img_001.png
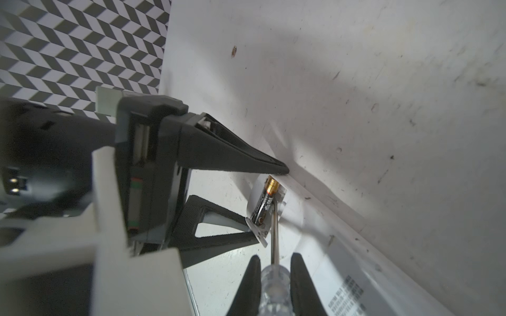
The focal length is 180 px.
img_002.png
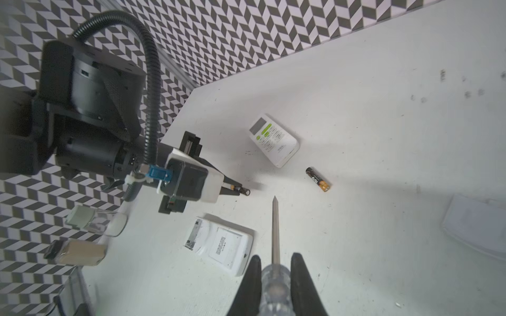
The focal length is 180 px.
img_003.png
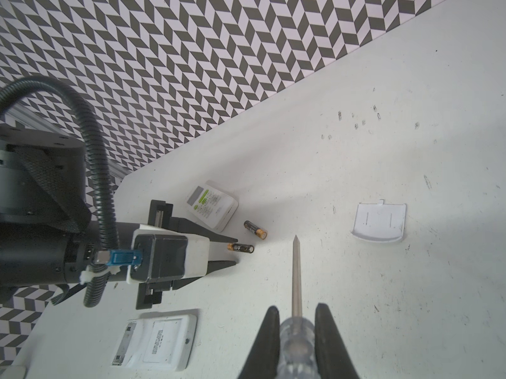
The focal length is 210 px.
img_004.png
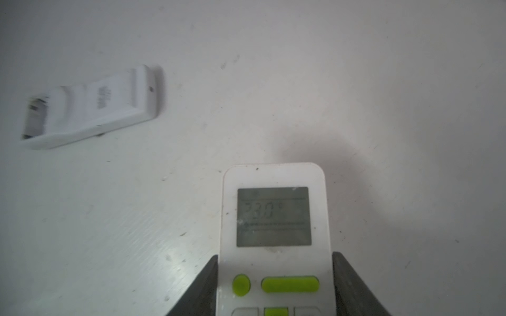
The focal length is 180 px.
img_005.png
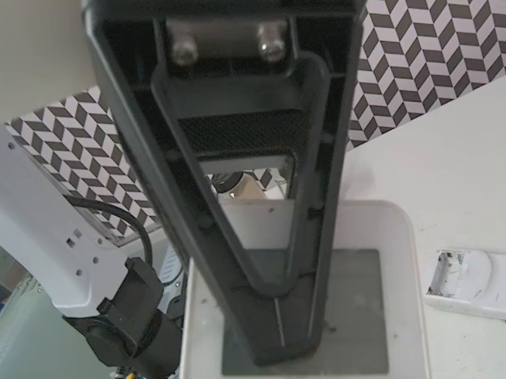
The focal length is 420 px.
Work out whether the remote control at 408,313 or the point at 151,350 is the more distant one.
The point at 151,350
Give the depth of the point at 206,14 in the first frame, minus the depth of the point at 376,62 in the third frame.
-75 mm
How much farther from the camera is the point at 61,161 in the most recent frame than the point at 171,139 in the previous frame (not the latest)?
620 mm
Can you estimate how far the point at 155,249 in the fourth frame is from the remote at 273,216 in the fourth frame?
124 mm
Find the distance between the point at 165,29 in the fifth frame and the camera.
104 mm
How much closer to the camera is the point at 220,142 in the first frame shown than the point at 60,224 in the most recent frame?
293 mm
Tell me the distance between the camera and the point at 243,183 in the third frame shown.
376 mm
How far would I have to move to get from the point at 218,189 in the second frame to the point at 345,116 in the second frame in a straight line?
227 mm
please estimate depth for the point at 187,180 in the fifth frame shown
100 mm
